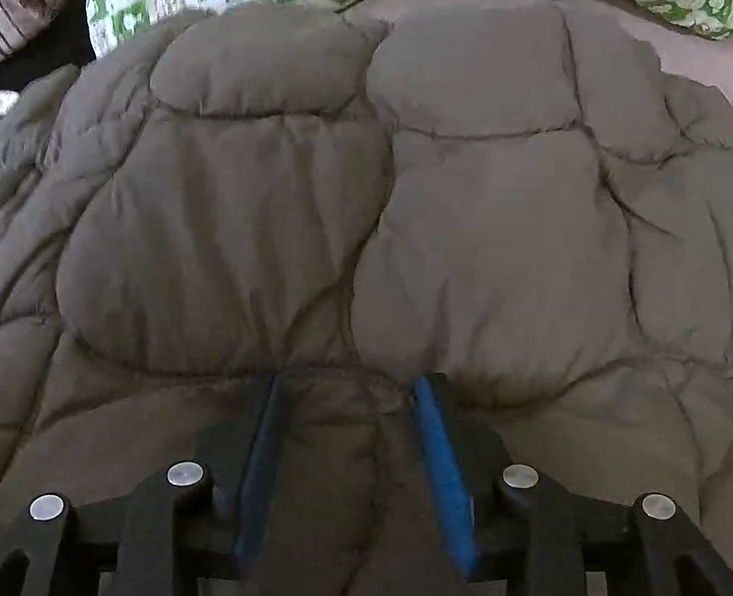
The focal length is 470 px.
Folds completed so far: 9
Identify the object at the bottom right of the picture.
A black gripper finger
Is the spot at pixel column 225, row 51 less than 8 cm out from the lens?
no
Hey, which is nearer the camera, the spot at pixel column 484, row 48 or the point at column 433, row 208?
point at column 433, row 208
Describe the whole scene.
A puffy, quilted brownish-grey fabric item with curved stitched seams fills most of the view. Two black gripper fingers with blue inner pads reach in from the bottom. Bits of green and white patterned fabric show along the top edge.
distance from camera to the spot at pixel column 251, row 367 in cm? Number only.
12.2
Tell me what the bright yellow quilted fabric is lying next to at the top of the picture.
The quilted fabric is brownish-grey, not bright yellow, and it lies next to green and white patterned fabric.
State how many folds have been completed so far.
9 folds
